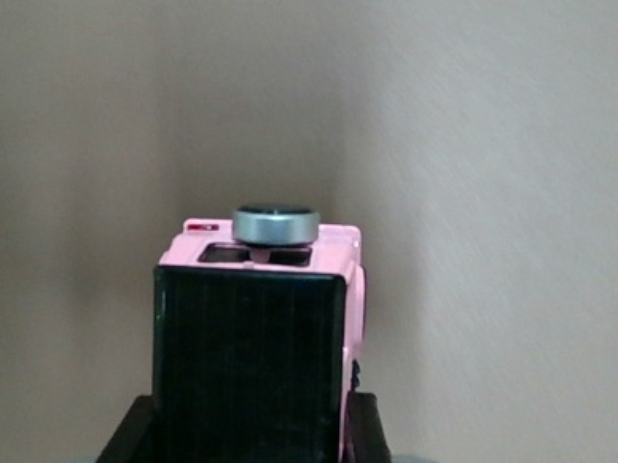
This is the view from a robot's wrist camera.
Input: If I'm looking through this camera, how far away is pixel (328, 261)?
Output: Pixel (328, 261) sits about 14.0 centimeters away.
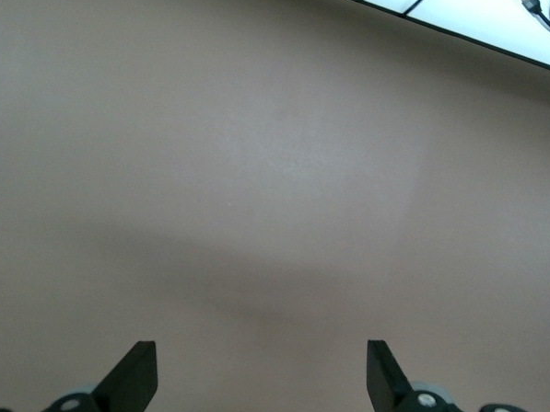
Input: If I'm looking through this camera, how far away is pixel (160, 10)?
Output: Pixel (160, 10) sits about 54.2 centimeters away.
